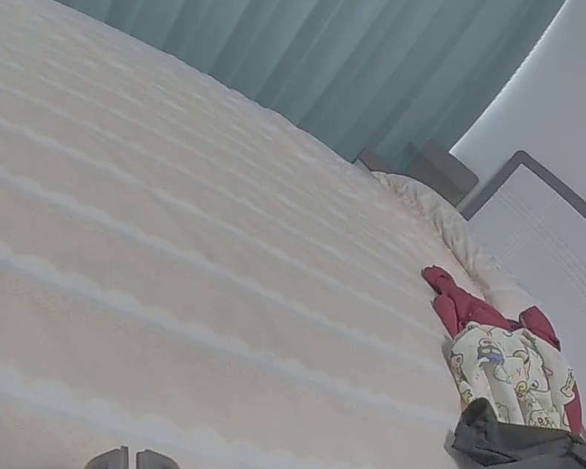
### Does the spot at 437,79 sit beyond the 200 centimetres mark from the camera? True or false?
False.

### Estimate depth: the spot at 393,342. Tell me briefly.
Approximately 46.4 centimetres.

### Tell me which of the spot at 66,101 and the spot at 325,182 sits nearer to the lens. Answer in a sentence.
That's the spot at 66,101.

